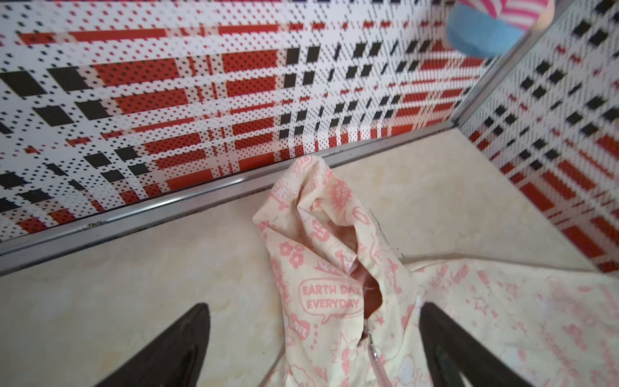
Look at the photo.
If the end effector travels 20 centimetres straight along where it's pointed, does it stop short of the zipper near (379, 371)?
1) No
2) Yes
1)
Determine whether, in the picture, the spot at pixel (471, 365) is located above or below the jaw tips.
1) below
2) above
1)
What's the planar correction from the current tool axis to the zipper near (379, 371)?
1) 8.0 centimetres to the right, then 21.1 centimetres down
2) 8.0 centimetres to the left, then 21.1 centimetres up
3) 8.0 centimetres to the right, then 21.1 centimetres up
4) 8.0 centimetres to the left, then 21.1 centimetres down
1)
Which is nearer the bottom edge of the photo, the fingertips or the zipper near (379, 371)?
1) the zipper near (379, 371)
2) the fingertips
1)
